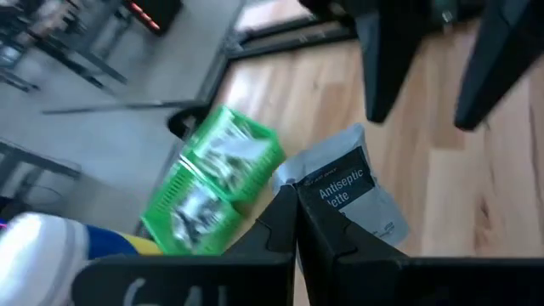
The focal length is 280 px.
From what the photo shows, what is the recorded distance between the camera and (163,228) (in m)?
0.441

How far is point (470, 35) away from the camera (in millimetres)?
362

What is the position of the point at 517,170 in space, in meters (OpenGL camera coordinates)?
(0.244, -0.015, -0.272)

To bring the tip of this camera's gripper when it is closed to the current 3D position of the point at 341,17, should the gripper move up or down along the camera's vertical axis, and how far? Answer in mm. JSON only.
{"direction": "up", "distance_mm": 117}

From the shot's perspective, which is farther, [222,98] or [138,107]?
[138,107]

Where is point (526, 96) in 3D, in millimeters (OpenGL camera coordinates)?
(276, 64, -297)

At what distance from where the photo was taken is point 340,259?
0.193 ft

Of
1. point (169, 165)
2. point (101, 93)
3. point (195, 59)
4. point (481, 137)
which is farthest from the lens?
point (101, 93)

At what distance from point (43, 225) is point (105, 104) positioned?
3430 millimetres

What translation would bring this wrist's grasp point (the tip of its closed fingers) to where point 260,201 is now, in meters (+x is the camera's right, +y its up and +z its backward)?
(-0.030, -0.049, -0.303)

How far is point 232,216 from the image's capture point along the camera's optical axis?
37.8 centimetres

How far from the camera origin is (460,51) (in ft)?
1.175

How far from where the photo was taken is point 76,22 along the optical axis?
9.251 ft

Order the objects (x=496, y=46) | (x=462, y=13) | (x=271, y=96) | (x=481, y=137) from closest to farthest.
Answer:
1. (x=496, y=46)
2. (x=481, y=137)
3. (x=462, y=13)
4. (x=271, y=96)

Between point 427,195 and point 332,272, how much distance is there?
28.7cm

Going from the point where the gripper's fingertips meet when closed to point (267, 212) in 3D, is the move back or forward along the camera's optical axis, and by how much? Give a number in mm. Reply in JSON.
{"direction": "back", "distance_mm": 29}

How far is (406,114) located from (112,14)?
3.635 metres

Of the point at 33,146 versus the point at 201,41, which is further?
the point at 33,146

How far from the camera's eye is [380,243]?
0.064 meters

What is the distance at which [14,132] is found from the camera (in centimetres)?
439.6

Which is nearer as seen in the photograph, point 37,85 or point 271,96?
point 271,96

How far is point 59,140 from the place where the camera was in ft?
11.038

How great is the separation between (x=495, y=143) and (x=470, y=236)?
106 millimetres

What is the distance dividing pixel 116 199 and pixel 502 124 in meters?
2.457

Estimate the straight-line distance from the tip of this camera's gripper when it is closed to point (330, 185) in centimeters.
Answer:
1.4

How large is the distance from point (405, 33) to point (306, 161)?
97 millimetres

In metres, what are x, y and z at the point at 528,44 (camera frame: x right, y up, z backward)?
(0.090, 0.039, -0.096)
